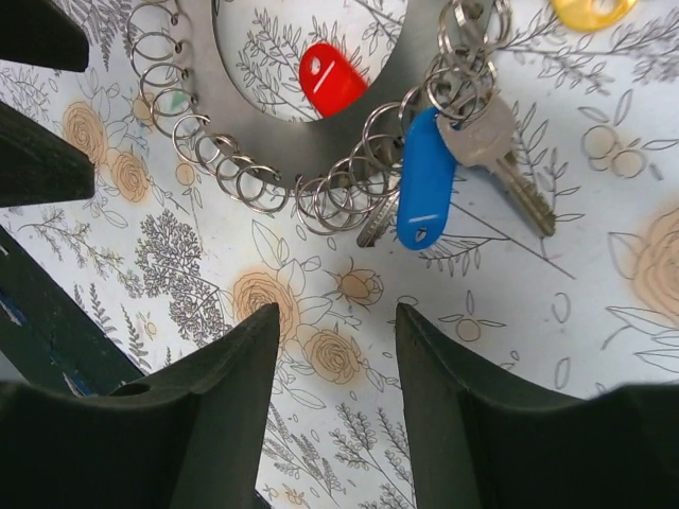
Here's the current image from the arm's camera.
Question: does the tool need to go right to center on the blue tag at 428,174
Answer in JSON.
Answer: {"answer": true}

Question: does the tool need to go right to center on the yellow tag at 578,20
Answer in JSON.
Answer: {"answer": true}

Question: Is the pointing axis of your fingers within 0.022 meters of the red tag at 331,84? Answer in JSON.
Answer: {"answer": false}

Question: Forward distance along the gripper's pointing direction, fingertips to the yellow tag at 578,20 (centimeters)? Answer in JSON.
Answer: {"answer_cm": 4.7}

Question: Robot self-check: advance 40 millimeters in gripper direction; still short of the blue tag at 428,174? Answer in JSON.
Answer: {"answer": false}

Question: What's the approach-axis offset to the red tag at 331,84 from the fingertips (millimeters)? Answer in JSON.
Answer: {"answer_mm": 69}

